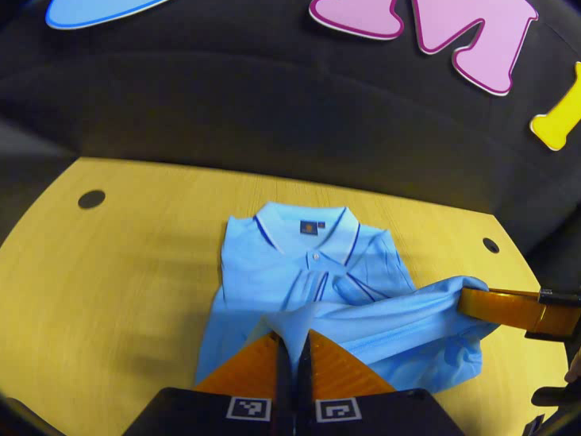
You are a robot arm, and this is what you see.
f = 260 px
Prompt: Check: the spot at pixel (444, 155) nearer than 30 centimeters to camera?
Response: no

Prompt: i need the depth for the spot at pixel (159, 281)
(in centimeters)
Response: 27.1 centimeters.

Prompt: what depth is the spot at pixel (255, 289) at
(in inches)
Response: 11.5 inches or so.

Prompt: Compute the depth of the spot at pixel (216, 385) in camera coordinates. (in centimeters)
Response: About 7.4 centimeters.

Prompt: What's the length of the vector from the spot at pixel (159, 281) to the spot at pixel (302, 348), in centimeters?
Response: It's about 23.1 centimeters.

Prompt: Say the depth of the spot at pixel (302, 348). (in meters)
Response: I'd say 0.110 meters.

